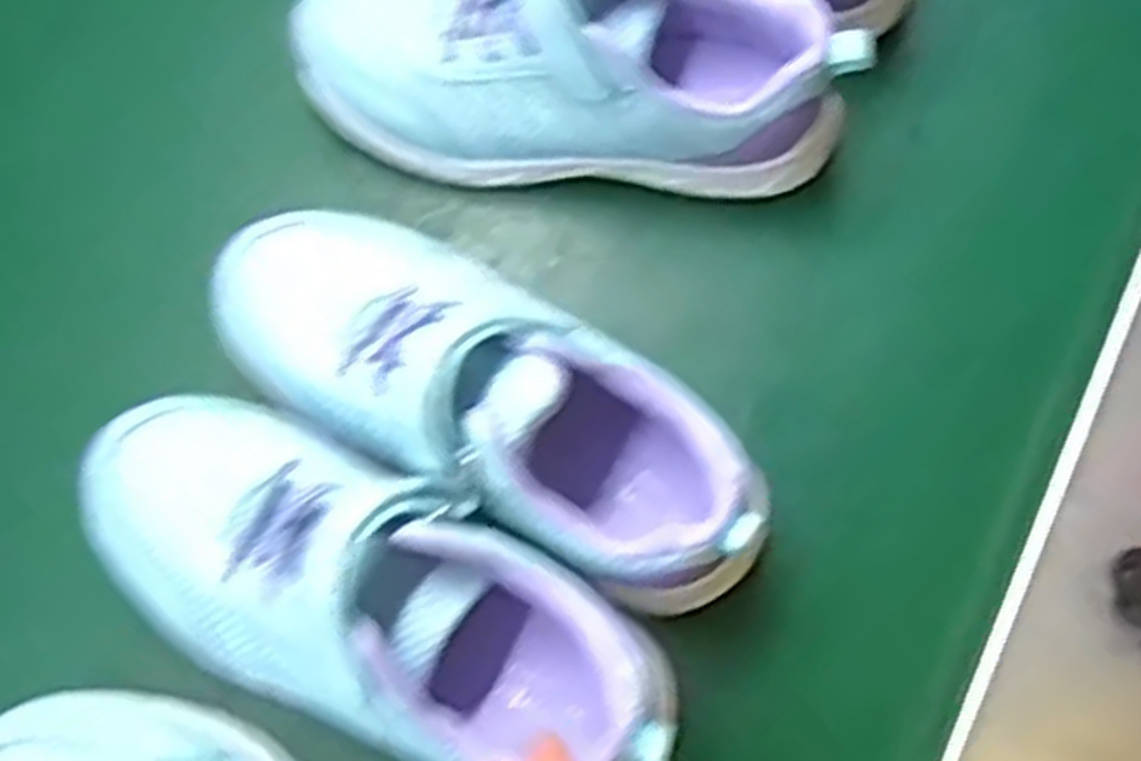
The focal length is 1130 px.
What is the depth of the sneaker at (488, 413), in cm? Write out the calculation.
Opposite edges: (226, 243), (758, 555)
Real span across the view ≈ 23.6 cm
Span in pixels = √((758 - 226)² + (555 - 243)²) = 617 px
Distance from the camera = focal length · real span / span in pixels = 1130 · 23.6 / 617 = 43.2 cm
